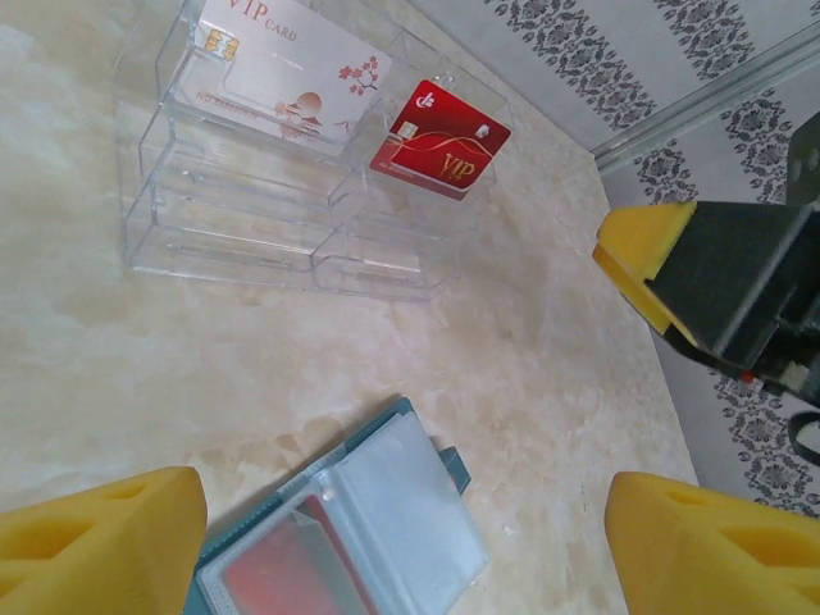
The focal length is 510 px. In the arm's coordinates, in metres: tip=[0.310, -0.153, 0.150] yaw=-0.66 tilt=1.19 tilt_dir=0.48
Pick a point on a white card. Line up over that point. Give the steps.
White card: at (283, 71)
Spot straight below the gripper: (124, 548)
Gap right in the image ≈ -0.015 m (measured in the arm's xy plane; from this camera angle, the point appears right of the landing spot)
Gap up in the image ≈ 0.177 m
Image right, in the arm's axes = (cos(yaw), sin(yaw)) = (cos(-0.66), sin(-0.66)) = (0.790, -0.613)
Image up, in the arm's axes = (-sin(yaw), cos(yaw)) = (0.613, 0.790)
Move = gap right × image right + gap up × image up = -0.015 × (0.790, -0.613) + 0.177 × (0.613, 0.790) = (0.097, 0.149) m
Target = tip + move = (0.310, -0.153) + (0.097, 0.149) = (0.407, -0.004) m
Length of the move = √(0.097² + 0.149²) = 0.178 m
Lined up before moving (within 0.02 m)? 0.178 ≥ 0.02, so no
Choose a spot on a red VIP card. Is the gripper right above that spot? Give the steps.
Red VIP card: at (442, 141)
Spot straight below the gripper: (124, 548)
Gap right in the image ≈ 0.083 m
Gap up in the image ≈ 0.214 m
Image right, in the arm's axes = (cos(yaw), sin(yaw)) = (cos(-0.66), sin(-0.66)) = (0.790, -0.613)
Image up, in the arm's axes = (-sin(yaw), cos(yaw)) = (0.613, 0.790)
Move = gap right × image right + gap up × image up = 0.083 × (0.790, -0.613) + 0.214 × (0.613, 0.790) = (0.197, 0.118) m
Target = tip + move = (0.310, -0.153) + (0.197, 0.118) = (0.507, -0.035) m
Length of the move = √(0.197² + 0.118²) = 0.230 m
Lined up (within 0.02 m)? 0.230 ≥ 0.02, so no
